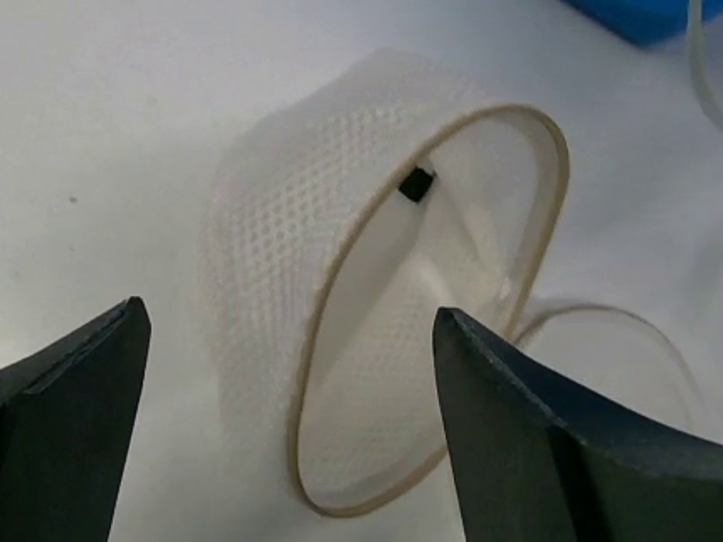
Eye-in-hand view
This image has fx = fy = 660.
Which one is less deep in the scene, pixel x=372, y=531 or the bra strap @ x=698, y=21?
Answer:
pixel x=372, y=531
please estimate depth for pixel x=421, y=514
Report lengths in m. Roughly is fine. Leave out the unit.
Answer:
0.31
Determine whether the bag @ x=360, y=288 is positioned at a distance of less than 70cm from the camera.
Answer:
Yes
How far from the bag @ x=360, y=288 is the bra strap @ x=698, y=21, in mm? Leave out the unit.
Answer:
275
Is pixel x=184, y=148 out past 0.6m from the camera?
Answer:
No
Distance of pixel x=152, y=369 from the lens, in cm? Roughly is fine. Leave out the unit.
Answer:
28
